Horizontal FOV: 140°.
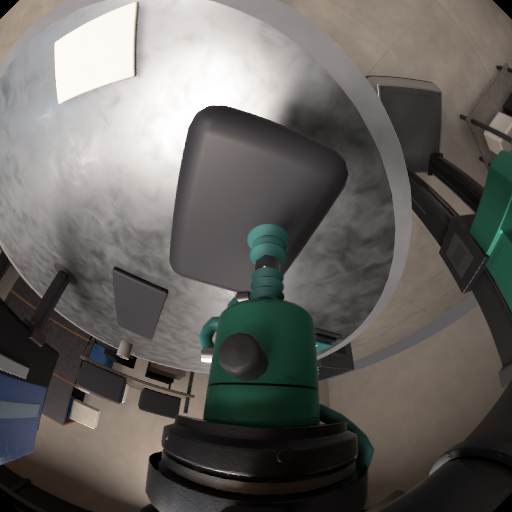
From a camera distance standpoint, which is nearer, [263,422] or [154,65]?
[263,422]

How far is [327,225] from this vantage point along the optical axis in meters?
0.36

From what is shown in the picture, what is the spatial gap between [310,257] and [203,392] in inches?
167.62

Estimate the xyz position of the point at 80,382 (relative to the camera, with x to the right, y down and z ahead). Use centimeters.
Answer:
(-144.5, 104.1, 107.0)

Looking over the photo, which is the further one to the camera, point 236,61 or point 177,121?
point 177,121

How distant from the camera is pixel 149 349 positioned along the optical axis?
98.3 cm

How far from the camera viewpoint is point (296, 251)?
0.429 ft

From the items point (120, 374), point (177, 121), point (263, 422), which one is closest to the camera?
point (263, 422)

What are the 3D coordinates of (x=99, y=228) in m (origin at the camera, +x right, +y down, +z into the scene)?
(-0.360, -0.063, 0.387)

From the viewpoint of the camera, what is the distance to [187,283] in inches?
19.79

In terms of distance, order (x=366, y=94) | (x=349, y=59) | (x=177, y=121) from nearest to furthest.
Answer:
(x=349, y=59)
(x=366, y=94)
(x=177, y=121)

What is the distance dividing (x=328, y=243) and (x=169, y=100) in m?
0.36

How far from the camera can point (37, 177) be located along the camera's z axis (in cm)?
27.8

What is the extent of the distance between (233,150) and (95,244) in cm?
52.2

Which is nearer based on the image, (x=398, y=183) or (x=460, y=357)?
(x=398, y=183)

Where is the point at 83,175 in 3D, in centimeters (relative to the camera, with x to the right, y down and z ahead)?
(-33.8, -15.8, 29.2)

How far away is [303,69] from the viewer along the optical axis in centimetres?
18.5

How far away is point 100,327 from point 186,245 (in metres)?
1.16

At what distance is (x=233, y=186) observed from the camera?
0.328ft

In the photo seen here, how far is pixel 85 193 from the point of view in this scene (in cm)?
32.1

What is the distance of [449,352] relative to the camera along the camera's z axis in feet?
8.44

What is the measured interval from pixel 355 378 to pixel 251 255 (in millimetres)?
5918

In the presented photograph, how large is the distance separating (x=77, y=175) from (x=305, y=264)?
0.51 m
